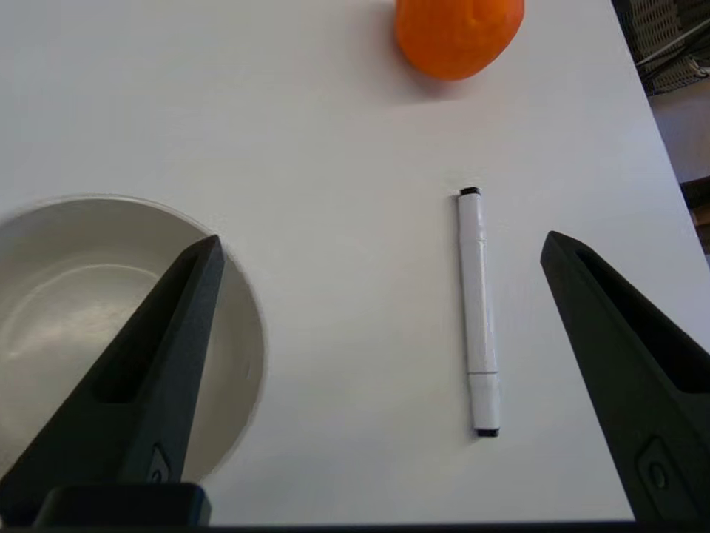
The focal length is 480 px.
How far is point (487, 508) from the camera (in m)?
0.28
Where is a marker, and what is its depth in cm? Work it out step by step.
Location: (478, 311)
Opposite edges: (466, 187), (487, 436)
Size in pixels = sqrt((487 - 466)**2 + (436 - 187)**2) = 250 px
True size ~ 15.7 cm
Distance from the camera = focal length * true size / size in pixels = 480 * 15.7 / 250 = 30.1 cm
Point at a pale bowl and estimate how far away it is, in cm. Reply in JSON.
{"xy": [19, 332], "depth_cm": 19.0}
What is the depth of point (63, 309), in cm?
19.8
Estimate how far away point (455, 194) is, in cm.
31.8
